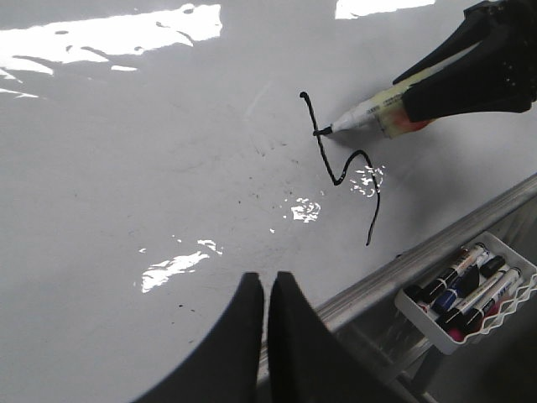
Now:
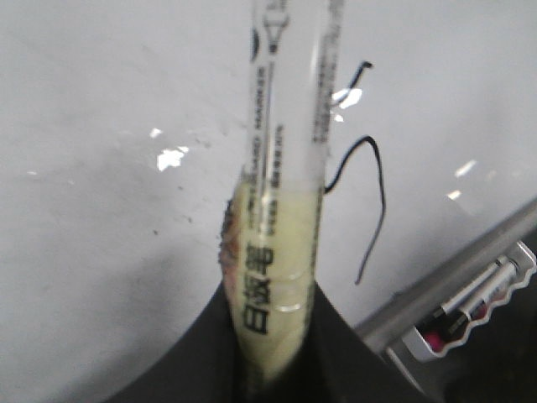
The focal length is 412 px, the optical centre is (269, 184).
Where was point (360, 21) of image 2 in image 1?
[342, 82]
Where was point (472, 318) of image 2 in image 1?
[486, 313]
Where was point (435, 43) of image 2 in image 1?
hidden
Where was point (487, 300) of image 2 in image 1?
[496, 298]
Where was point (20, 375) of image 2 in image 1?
[180, 279]
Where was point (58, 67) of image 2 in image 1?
[189, 117]
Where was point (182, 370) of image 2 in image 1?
on the gripper
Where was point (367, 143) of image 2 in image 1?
[360, 154]
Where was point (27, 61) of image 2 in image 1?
[176, 115]
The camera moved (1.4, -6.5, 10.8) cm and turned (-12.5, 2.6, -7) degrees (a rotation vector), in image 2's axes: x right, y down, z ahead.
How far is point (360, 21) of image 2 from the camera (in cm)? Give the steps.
In image 1: (342, 82)
Lens distortion: small
Corrected for the turn = (342, 82) rotated by (12.5, -2.6, 7) degrees = (346, -9)
Disparity in y = -9 − 21 = -30 px
Pixels from centre = -9 − 184 = -193 px
Depth = (focal length × move down − pixels from centre × move ahead) ÷ disparity = (412 × (-6.5) − (-193) × 10.8) ÷ (-30) = (-2678 − (-2084.4)) ÷ (-30) = -593.6 ÷ (-30) = 19.8 cm
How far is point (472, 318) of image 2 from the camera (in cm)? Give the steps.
In image 1: (486, 313)
Lens distortion: small
Corrected for the turn = (486, 313) rotated by (12.5, -2.6, 7) degrees = (442, 240)
Disparity in y = 240 − 318 = -78 px
Pixels from centre = 240 − 184 = 56 px
Depth = (focal length × move down − pixels from centre × move ahead) ÷ disparity = (412 × (-6.5) − 56 × 10.8) ÷ (-78) = (-2678 − 604.8) ÷ (-78) = -3282.8 ÷ (-78) = 42.1 cm
